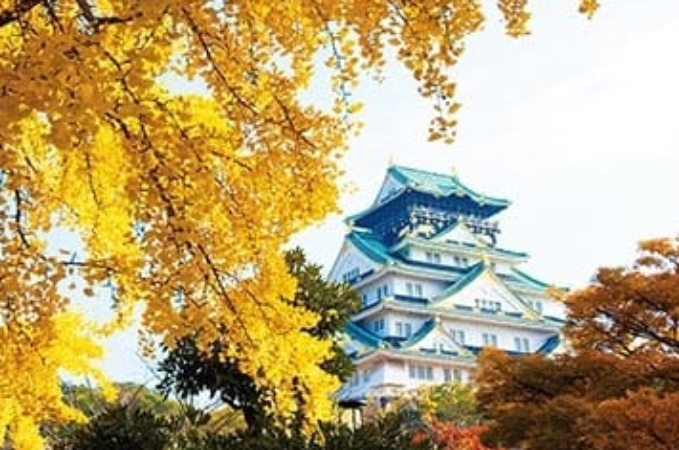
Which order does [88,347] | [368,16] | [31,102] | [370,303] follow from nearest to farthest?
[31,102] < [368,16] < [88,347] < [370,303]

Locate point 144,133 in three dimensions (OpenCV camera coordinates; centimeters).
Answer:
(-69, -33, 337)

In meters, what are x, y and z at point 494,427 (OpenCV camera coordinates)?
(1.77, 2.33, 11.18)

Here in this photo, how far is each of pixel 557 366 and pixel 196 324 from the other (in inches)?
302

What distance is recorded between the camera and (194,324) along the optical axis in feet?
13.5

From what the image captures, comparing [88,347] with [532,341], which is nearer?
[88,347]

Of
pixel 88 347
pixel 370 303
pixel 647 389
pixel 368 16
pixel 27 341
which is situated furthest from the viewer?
pixel 370 303

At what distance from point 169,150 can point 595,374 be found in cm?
817

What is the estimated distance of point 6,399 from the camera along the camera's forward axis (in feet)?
15.7

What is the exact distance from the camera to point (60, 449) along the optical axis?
809 centimetres

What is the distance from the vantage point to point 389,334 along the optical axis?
3419 centimetres

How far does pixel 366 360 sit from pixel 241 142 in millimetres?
27435

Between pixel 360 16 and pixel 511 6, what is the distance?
60 centimetres

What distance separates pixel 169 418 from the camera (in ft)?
27.5

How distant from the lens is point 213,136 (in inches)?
162

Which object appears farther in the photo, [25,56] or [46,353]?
[46,353]

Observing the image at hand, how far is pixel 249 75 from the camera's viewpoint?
4138 millimetres

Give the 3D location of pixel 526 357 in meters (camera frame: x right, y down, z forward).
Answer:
(2.19, 1.56, 11.52)

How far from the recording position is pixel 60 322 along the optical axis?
527 centimetres

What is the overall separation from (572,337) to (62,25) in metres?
8.97

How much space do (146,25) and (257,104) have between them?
70.1 inches

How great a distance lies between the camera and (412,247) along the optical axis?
36422mm

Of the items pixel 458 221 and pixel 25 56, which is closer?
pixel 25 56
